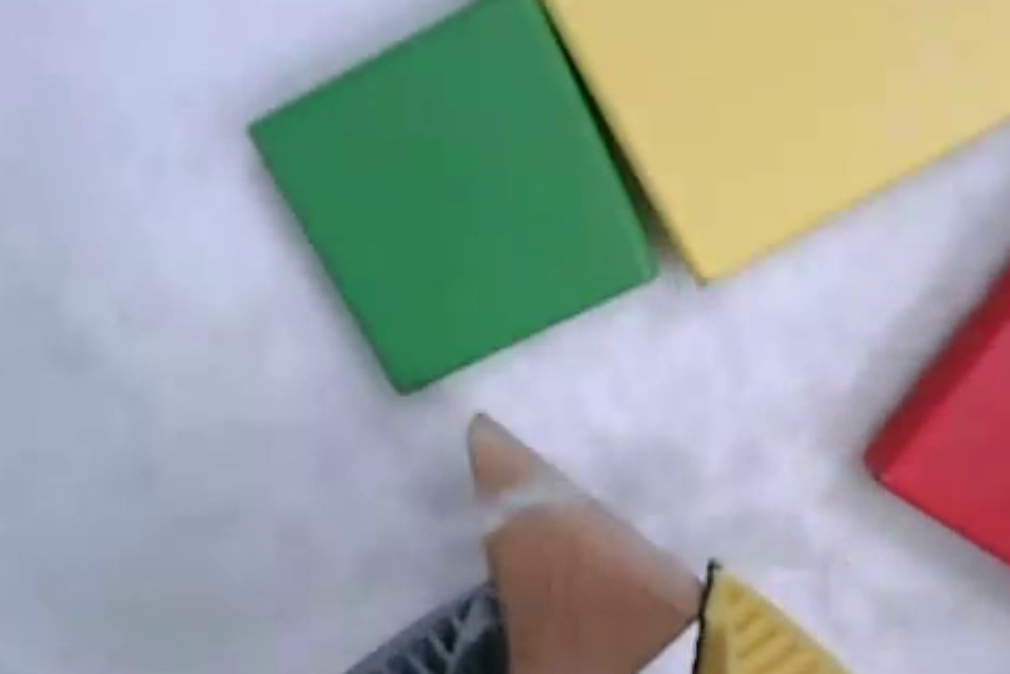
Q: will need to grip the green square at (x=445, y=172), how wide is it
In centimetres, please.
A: 3.5 cm wide.
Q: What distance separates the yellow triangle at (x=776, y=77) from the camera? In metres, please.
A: 0.106 m from the camera.
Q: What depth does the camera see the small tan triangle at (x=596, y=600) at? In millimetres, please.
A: The small tan triangle at (x=596, y=600) sits about 115 mm away.
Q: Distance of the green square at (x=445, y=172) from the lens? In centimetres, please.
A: Estimated at 10.9 cm.
